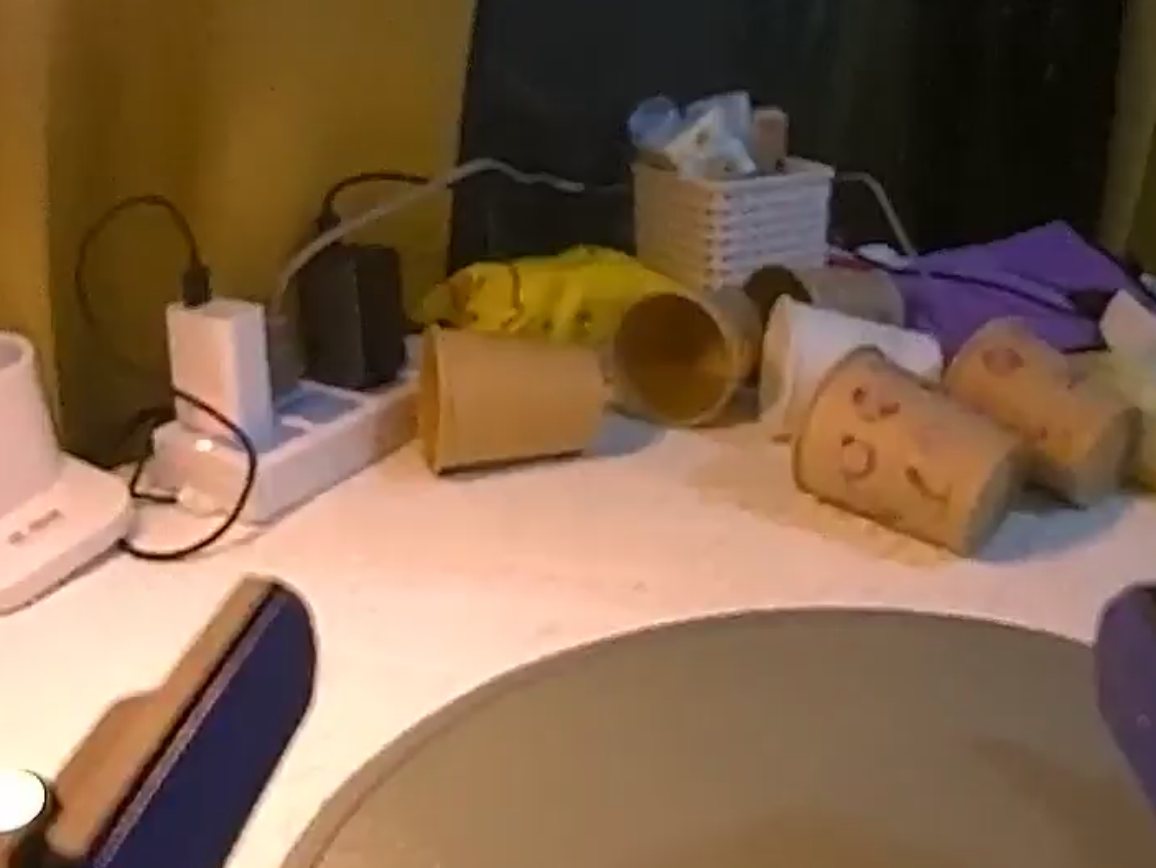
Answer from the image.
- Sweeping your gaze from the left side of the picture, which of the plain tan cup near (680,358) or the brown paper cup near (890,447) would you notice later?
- the brown paper cup
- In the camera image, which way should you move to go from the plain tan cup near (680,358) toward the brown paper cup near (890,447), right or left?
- right
